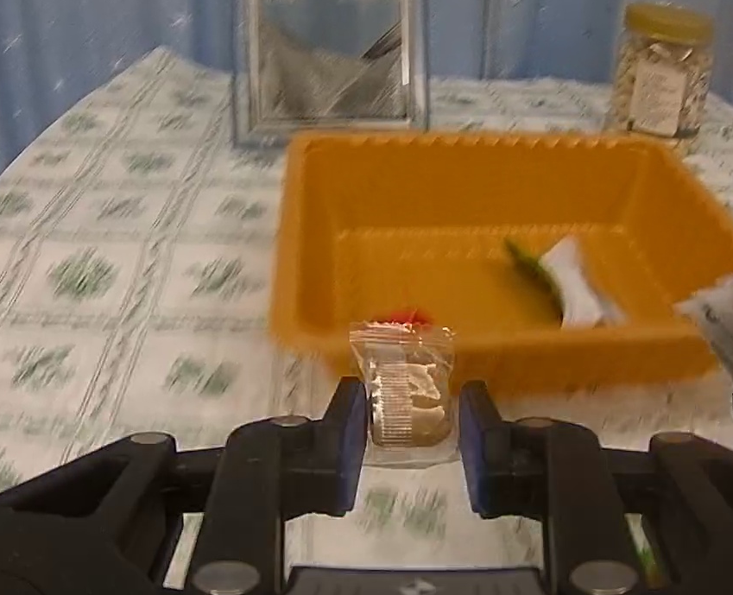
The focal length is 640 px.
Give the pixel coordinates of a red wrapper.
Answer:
(402, 314)

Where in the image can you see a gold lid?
[669, 25]

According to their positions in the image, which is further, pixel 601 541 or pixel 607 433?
pixel 607 433

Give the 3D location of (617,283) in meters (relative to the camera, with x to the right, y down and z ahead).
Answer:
(0.167, -0.007, 0.406)

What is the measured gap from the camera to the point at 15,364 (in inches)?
13.08

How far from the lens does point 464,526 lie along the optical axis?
0.868 feet

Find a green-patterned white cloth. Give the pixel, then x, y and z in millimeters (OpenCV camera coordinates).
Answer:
[87, 278], at (-186, -10, 401)

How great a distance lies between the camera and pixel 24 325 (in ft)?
1.182

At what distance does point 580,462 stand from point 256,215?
0.403 m

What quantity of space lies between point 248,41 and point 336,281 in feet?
0.839

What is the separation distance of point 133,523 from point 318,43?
1.696 feet

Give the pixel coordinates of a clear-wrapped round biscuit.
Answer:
(402, 398)

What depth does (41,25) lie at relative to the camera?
75.0 centimetres

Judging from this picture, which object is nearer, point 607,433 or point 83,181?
point 607,433

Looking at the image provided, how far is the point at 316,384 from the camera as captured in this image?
0.335 m

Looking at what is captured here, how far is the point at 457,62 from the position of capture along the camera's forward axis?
2.537 ft

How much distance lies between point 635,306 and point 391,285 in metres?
0.157

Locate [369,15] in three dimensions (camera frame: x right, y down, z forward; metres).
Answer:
(0.000, -0.247, 0.529)

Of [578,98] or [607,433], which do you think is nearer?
[607,433]

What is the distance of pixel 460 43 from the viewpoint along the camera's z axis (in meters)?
0.760

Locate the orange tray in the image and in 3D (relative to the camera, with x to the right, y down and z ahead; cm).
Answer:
(502,174), at (9.4, -8.5, 43.6)

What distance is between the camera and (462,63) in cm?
77.6
